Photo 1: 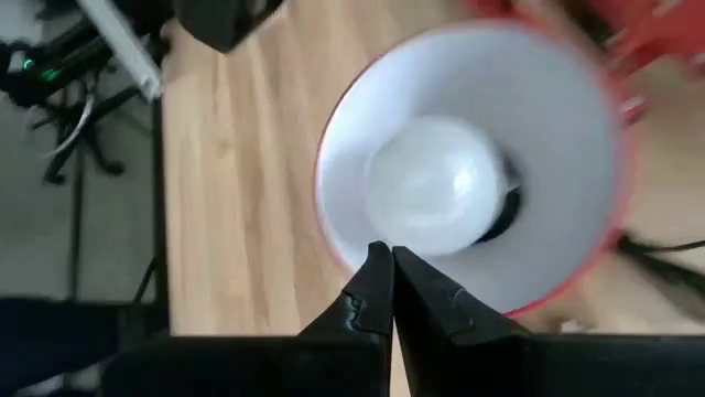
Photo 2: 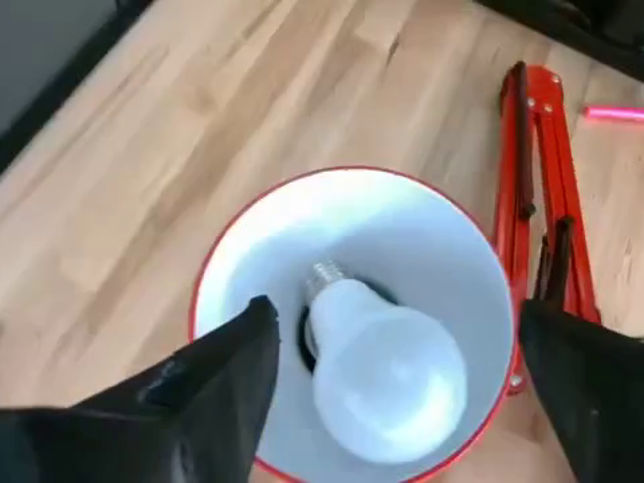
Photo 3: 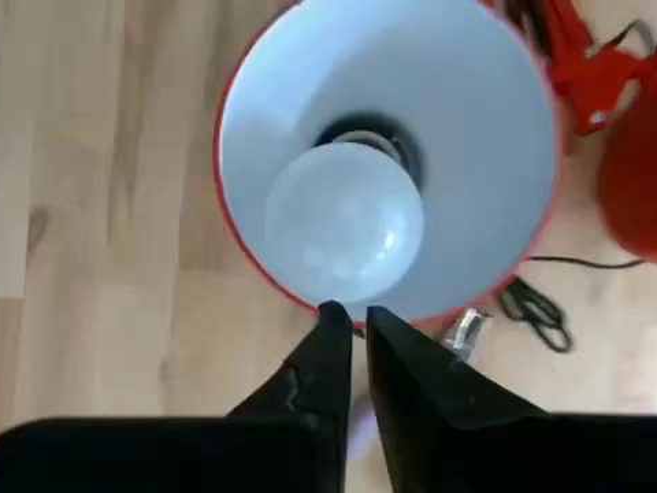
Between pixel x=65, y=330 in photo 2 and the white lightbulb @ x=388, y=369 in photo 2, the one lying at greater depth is pixel x=65, y=330 in photo 2.
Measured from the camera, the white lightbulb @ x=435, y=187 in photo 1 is 0.14 m away.
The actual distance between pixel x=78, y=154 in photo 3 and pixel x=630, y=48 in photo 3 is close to 0.37 m.
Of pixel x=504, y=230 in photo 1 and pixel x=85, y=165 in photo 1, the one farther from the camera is pixel x=85, y=165 in photo 1.
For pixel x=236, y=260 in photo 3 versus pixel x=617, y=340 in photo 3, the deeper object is pixel x=617, y=340 in photo 3.
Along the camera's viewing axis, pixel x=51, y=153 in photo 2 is 0.32 m out.
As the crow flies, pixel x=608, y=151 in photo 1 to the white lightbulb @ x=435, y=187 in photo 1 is 0.06 m.
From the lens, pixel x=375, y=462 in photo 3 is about 0.29 m away.
